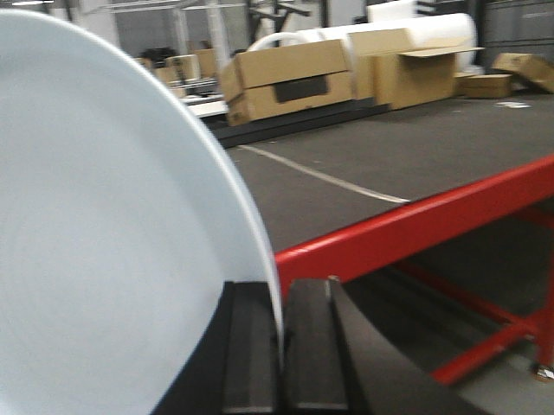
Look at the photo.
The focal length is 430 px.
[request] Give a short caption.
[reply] A round white object at a black gripper, beside a red-framed table with cardboard boxes beyond.
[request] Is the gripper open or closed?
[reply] The gripper looks closed on the edge of the round white object.
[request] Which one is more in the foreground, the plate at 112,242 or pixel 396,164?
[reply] The plate at 112,242.
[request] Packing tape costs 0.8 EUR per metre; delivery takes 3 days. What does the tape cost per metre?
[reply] 0.8 EUR
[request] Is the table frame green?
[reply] No, it's red.
